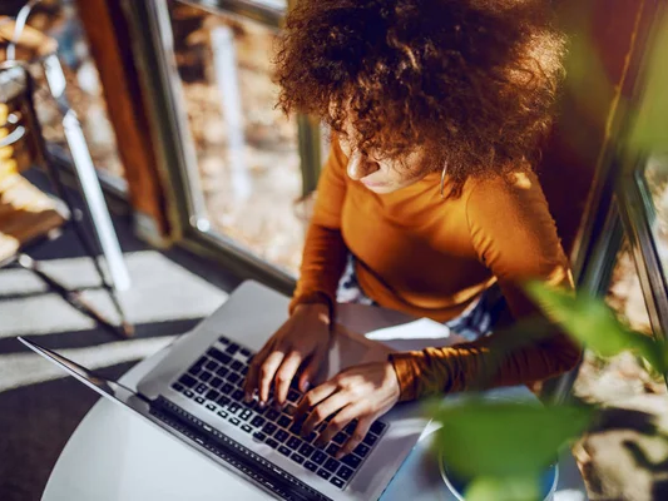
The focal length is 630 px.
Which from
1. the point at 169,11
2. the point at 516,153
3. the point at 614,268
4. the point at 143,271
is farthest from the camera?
the point at 143,271

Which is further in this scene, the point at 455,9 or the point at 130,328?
the point at 130,328

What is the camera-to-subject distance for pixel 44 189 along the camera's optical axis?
2610mm

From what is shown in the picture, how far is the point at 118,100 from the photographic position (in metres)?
2.02

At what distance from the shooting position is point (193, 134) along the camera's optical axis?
9.10 ft

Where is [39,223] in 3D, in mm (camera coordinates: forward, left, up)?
(1628, 752, 69)

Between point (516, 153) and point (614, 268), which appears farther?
point (614, 268)

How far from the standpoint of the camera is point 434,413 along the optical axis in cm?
53

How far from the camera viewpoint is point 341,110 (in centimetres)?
88

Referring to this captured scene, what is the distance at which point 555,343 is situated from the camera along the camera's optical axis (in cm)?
106

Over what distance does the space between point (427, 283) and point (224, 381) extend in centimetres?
41

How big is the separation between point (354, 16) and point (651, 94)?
0.53m

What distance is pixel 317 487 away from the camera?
36.7 inches

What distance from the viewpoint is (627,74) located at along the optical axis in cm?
101

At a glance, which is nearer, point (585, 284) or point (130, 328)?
point (585, 284)

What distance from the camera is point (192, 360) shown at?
1109 mm

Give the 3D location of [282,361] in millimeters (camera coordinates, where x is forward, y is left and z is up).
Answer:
(1057, 86, -185)

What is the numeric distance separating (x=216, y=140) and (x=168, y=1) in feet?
2.99

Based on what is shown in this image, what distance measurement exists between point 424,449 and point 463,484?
121 mm

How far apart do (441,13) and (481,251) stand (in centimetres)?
41

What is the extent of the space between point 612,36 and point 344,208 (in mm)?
561

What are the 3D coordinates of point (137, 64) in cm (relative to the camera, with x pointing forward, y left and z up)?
(195, 60, 57)

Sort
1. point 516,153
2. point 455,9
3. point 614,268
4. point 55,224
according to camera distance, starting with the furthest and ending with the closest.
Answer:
point 55,224
point 614,268
point 516,153
point 455,9
